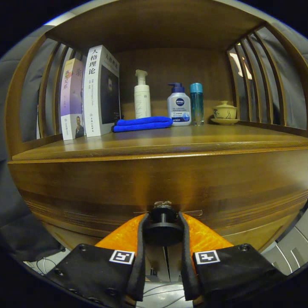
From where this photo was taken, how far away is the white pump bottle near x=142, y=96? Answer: Close to 34.2 centimeters.
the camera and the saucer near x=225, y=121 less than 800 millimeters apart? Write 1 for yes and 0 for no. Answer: 1
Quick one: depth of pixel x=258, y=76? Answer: About 24.1 centimeters from the camera.
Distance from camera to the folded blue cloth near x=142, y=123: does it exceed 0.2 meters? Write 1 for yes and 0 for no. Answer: 1
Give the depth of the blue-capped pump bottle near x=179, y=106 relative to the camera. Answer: The camera is 33.6 centimeters from the blue-capped pump bottle near x=179, y=106.
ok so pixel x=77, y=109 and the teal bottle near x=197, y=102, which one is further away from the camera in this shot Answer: The teal bottle near x=197, y=102 is deeper.
